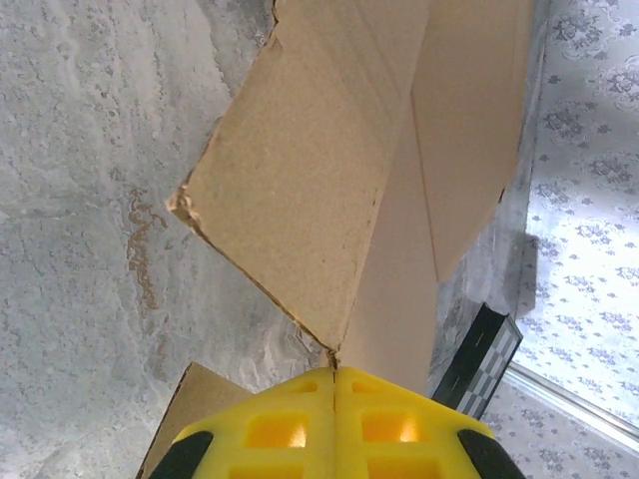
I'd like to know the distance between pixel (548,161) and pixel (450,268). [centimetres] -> 23.1 cm
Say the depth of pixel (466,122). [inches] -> 15.2 in
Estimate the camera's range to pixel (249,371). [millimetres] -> 295 mm
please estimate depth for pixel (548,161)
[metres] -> 0.558 m
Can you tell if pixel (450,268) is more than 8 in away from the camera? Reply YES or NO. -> YES
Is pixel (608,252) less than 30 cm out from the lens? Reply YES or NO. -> NO
